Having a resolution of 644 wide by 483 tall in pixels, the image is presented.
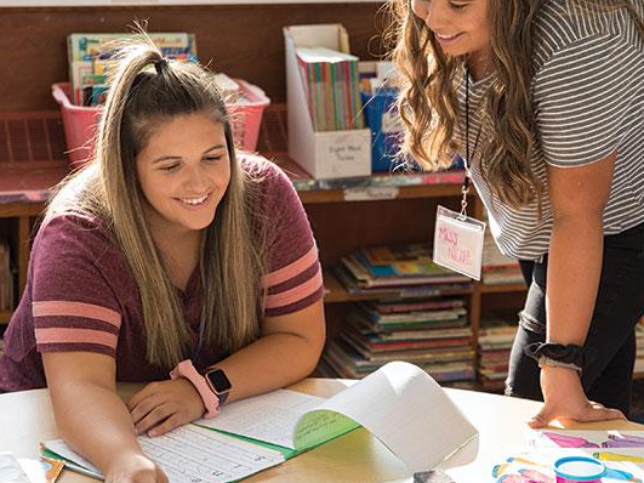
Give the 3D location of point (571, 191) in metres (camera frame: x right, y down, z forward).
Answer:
(0.38, -0.08, 2.13)

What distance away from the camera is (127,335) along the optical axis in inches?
84.3

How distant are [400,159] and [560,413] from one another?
1.60 metres

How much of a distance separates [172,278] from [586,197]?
0.64m

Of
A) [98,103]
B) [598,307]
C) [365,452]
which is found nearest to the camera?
[365,452]

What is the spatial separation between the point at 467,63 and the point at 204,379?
0.67 metres

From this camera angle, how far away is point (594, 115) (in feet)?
6.91

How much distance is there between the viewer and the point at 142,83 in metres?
2.18

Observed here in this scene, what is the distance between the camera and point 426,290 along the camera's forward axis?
145 inches

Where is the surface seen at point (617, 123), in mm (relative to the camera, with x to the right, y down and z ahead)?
(452, -181, 2129)

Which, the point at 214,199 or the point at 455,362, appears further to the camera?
the point at 455,362

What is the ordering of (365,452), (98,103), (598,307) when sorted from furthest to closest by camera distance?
1. (98,103)
2. (598,307)
3. (365,452)

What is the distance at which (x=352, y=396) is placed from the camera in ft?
6.32

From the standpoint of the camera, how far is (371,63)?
3.71m

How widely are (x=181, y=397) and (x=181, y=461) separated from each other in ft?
0.52

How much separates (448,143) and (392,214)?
1610 mm

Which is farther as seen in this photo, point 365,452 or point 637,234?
point 637,234

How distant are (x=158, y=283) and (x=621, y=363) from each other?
895mm

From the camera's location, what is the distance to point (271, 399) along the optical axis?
2123 mm

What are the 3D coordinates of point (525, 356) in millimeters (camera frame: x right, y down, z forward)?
(345, 194, 2372)

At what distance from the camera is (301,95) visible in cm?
354

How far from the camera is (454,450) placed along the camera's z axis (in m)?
1.92

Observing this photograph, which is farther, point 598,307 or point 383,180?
point 383,180
